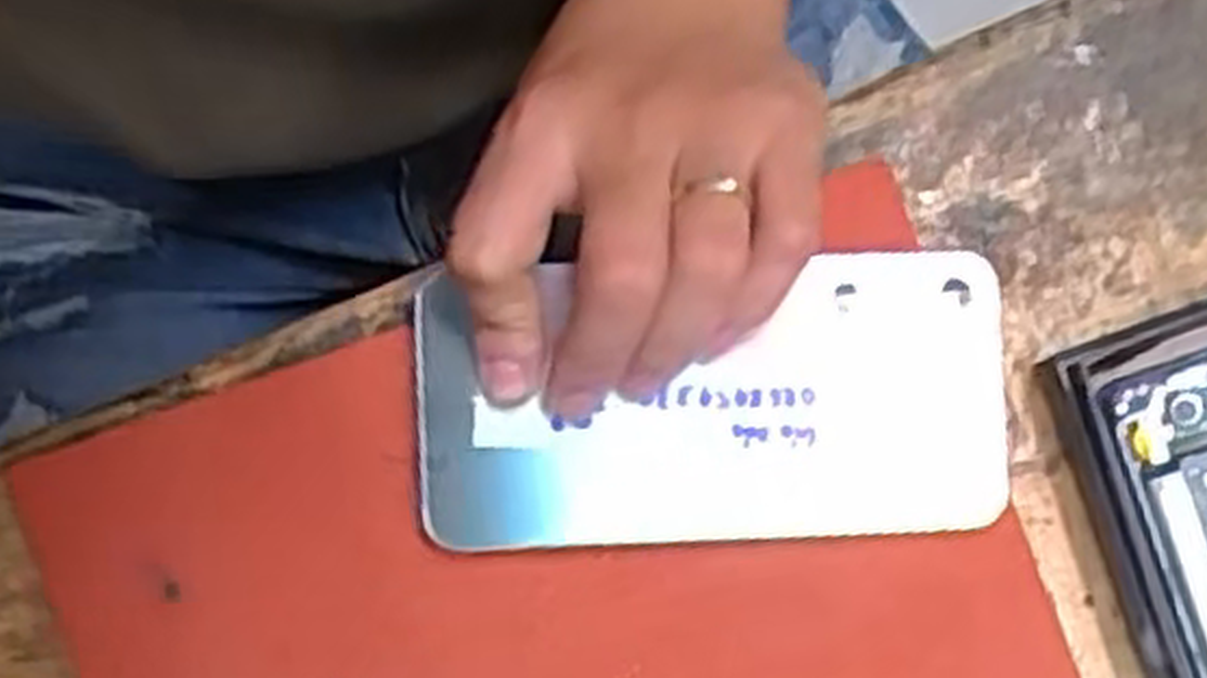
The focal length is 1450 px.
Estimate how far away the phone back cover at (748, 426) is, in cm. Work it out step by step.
Opposite edges: (416, 415), (1005, 388)
Physical size ≈ 16.0 cm
Size in pixels = √((1005 - 416)² + (415 - 388)²) = 590 px
Distance from the camera = focal length · physical size / size in pixels = 1450 · 16.0 / 590 = 39.3 cm
